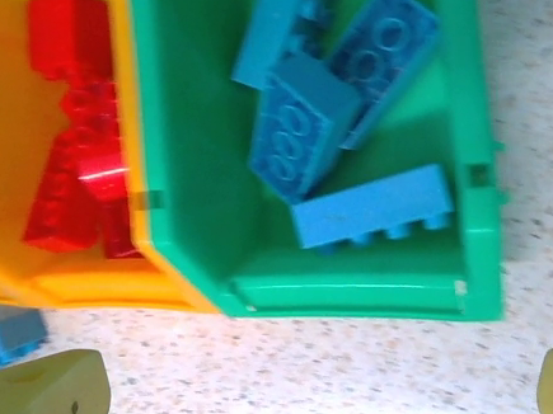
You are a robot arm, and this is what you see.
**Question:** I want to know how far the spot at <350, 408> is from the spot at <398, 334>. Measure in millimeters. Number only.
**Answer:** 46

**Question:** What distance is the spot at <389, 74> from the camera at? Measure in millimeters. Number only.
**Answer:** 202

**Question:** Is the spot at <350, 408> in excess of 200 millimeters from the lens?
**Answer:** yes

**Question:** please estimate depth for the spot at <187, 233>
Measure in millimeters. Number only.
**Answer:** 189

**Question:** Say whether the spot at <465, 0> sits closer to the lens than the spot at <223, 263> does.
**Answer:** yes

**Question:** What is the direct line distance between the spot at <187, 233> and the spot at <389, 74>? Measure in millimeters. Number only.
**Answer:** 104

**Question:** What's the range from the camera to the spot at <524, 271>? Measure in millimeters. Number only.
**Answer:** 203

